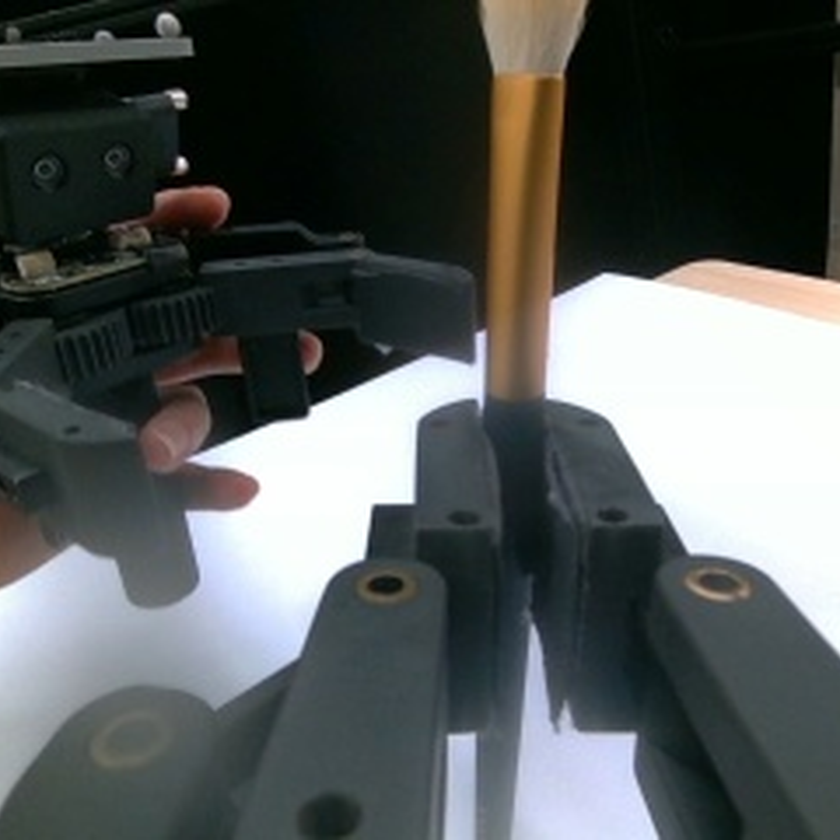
Operator: Okay, and how long is the gold ferrule at 523,96?
Robot: 3.2cm.
